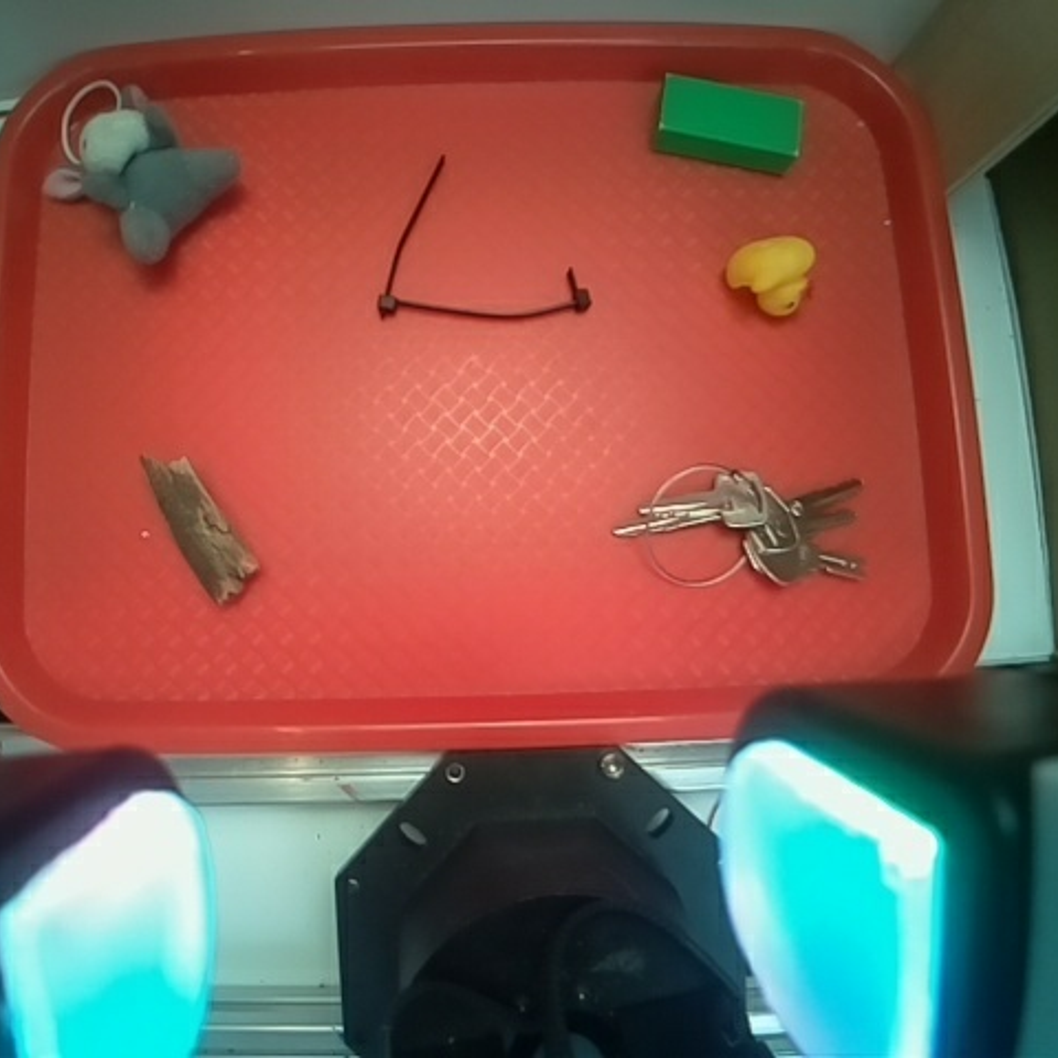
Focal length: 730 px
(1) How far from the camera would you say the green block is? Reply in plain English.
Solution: Approximately 30 cm.
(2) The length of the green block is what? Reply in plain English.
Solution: About 6 cm, I think.
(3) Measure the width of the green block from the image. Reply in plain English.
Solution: Close to 3 cm.
